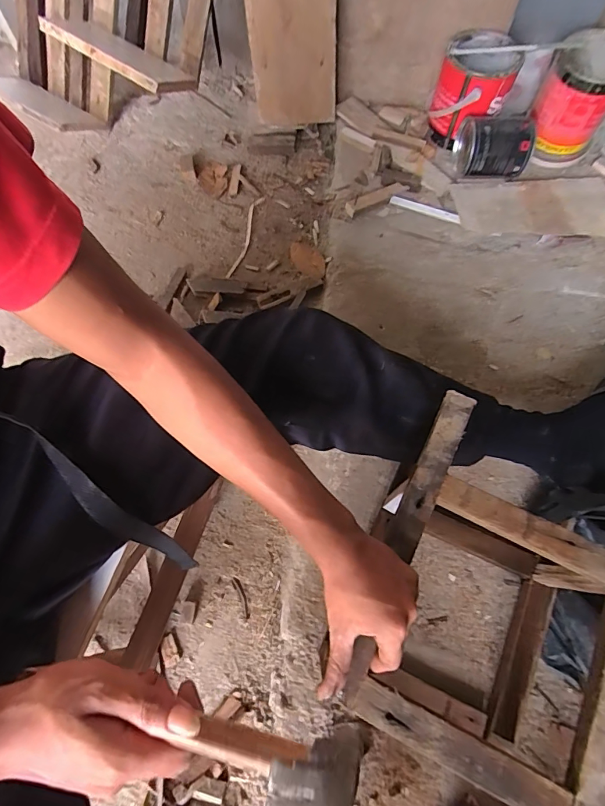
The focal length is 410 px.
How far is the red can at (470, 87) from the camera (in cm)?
87.3
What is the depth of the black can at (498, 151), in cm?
85.4
